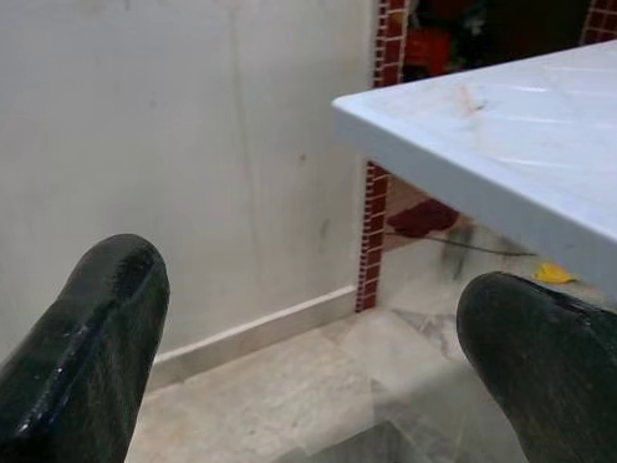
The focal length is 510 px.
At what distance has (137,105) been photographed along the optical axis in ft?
2.790

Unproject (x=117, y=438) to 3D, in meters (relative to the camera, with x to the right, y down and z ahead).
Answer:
(-0.029, 0.032, 0.074)

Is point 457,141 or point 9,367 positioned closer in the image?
point 9,367

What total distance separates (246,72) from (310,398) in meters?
0.693

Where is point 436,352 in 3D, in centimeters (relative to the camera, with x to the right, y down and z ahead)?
(30.8, 29.5, 123.1)

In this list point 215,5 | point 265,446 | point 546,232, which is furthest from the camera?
point 265,446

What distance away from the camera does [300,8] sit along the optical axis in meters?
0.923

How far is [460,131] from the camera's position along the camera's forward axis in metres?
0.517

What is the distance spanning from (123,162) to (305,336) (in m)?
0.638

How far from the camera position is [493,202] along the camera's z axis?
0.425 metres

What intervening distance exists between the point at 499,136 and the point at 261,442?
78.3 centimetres

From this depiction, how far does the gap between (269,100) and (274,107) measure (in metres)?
0.018

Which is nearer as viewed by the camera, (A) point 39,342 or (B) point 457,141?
(A) point 39,342

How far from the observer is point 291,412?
1.079 m

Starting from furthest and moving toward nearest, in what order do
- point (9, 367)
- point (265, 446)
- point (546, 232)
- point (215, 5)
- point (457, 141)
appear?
1. point (265, 446)
2. point (215, 5)
3. point (457, 141)
4. point (546, 232)
5. point (9, 367)

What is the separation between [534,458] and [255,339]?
1164 mm

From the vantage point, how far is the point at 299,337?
50.17 inches

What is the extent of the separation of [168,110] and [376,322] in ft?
2.484

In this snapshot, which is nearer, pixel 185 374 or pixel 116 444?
pixel 116 444

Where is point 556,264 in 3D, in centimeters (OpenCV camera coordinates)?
(18.5, 2.5, 38.4)

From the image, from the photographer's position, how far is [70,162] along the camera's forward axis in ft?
2.734

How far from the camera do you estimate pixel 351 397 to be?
111.4 cm

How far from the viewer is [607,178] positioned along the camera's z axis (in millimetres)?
425
